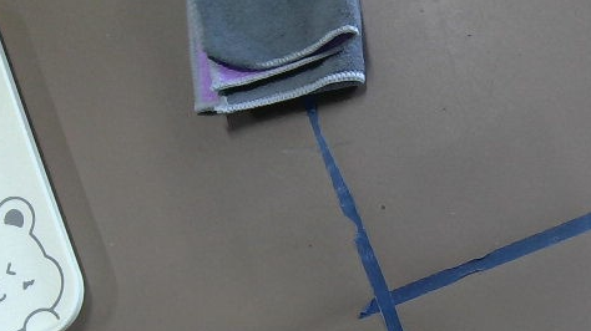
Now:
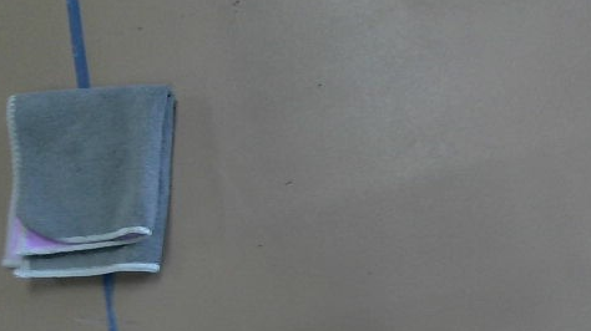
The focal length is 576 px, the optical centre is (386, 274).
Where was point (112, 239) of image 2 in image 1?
[314, 52]
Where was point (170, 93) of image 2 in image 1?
out of view
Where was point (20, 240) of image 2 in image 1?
[214, 75]
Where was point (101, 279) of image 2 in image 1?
[303, 104]
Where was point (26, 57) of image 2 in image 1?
out of view
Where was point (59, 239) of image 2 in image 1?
[254, 66]
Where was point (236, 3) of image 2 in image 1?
out of view
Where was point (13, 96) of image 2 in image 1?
out of view
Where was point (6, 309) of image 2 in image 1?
[208, 156]
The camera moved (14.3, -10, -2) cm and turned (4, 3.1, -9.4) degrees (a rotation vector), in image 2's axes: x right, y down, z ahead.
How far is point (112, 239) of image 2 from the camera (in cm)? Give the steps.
In image 1: (314, 52)
Lens distortion: small
With the camera's turn undone = (314, 52) rotated by (-4, -3.1, 9.4) degrees = (318, 85)
Parallax in x = 318 - 112 = 206 px
Pixels from centre = 318 - 386 = -68 px
Depth = (focal length * move right - pixels from centre * move ahead) / parallax = (576 * 14.3 - (-68) * (-2)) / 206 = (8236.8 - 136) / 206 = 8100.8 / 206 = 39.3 cm
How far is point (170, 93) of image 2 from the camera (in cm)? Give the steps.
In image 1: out of view, so can't triangulate
Depth ≈ 41.3 cm
